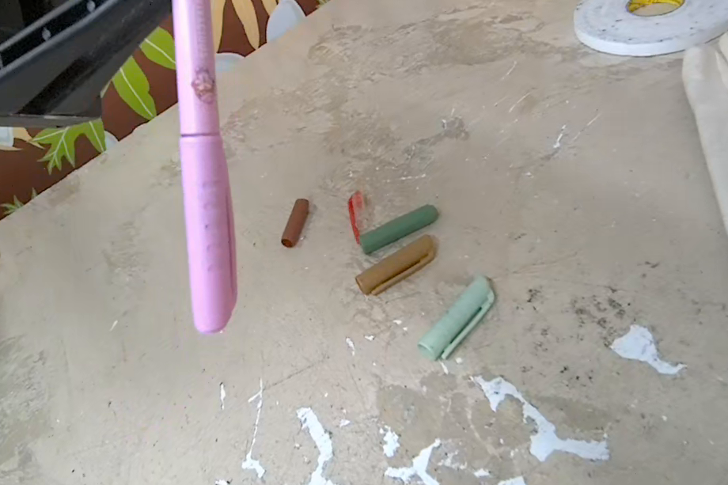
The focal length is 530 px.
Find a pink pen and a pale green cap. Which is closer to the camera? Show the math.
Pink pen: pixel (197, 27), depth ≈ 15.4 cm
Pale green cap: pixel (458, 316), depth ≈ 30.9 cm
Depths: 15.4 < 30.9
Answer: pink pen
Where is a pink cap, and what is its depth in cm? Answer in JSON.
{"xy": [209, 233], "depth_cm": 16.2}
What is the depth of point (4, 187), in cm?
66.1
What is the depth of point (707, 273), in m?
0.288
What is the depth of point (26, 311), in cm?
48.3
